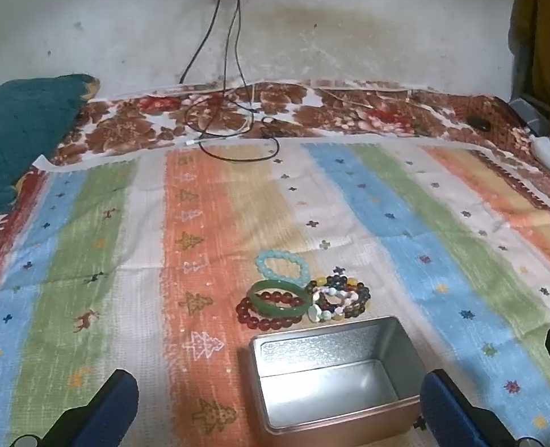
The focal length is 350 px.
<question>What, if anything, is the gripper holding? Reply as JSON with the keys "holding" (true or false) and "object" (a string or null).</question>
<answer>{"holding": false, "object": null}</answer>
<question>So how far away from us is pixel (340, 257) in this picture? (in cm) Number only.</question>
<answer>48</answer>
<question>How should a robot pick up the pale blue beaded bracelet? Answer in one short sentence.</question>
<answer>Pinch it gently by one side of the loop and lift it slowly so the string doesn't snap or snag on the others.</answer>
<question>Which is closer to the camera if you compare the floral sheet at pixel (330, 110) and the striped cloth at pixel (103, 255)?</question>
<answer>striped cloth</answer>
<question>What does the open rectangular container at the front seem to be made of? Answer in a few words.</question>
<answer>Shiny silver metal</answer>
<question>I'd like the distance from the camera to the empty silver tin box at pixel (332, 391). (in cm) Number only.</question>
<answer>30</answer>
